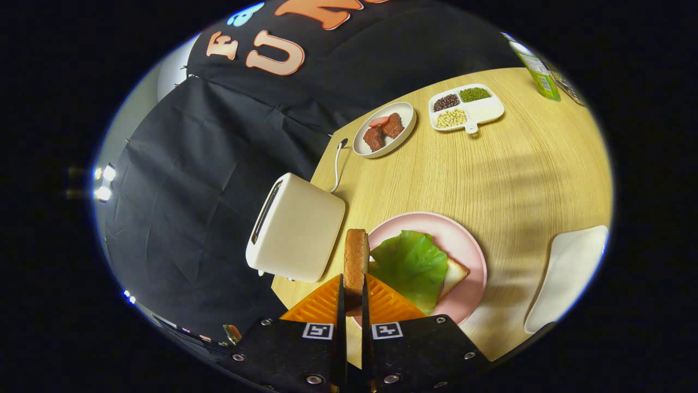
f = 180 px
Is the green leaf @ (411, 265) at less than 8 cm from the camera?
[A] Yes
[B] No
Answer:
B
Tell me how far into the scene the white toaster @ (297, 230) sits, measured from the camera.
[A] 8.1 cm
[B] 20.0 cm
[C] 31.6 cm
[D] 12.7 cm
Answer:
C
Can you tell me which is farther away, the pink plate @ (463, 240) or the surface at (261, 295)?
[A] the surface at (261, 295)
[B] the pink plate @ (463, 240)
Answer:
A
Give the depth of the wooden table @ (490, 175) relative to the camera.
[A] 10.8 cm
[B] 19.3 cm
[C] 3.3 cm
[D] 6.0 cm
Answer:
B
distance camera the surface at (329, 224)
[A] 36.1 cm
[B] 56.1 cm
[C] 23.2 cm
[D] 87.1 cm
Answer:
A
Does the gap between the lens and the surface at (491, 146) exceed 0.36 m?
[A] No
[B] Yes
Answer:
A
